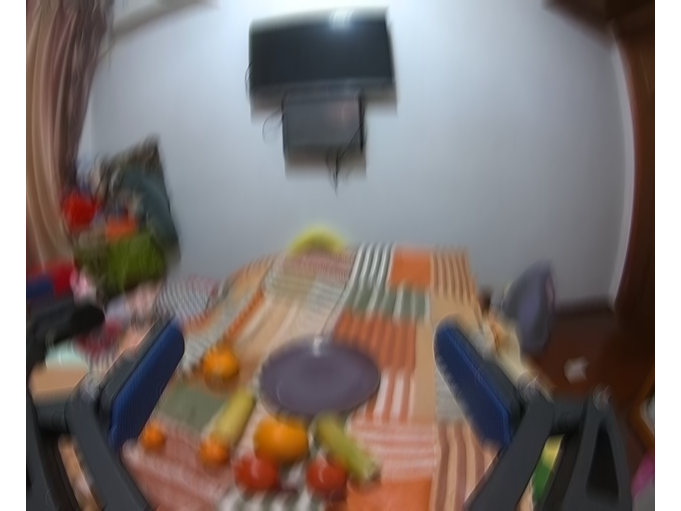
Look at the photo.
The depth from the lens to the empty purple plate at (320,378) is 1.5 ft.
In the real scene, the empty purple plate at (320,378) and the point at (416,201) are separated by 4.0 ft, point to point.
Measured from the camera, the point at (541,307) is 4.2 ft away.
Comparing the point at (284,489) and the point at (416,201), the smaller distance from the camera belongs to the point at (284,489).
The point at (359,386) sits 1.4 ft from the camera.
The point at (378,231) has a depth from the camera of 5.1 ft.
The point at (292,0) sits 3.9 ft from the camera.
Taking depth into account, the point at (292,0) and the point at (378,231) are 4.6 ft apart.
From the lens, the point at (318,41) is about 4.0 ft away.
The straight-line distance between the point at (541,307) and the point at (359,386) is 4.3 ft.
